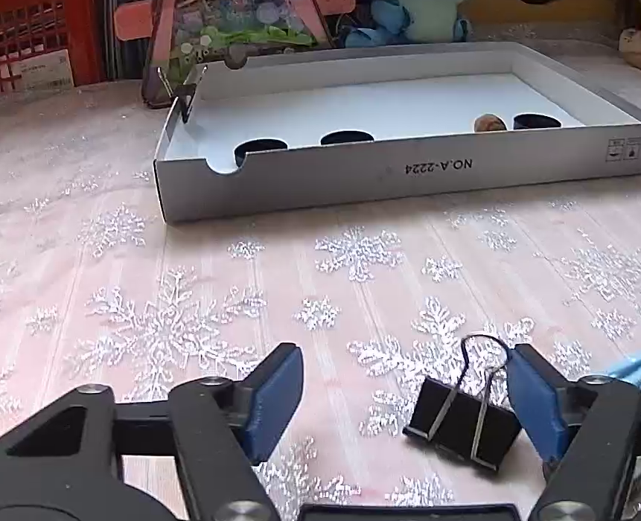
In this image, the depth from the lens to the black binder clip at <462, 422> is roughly 0.158 m.
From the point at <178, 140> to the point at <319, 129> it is 0.105 m.
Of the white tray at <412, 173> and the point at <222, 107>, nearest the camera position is the white tray at <412, 173>.
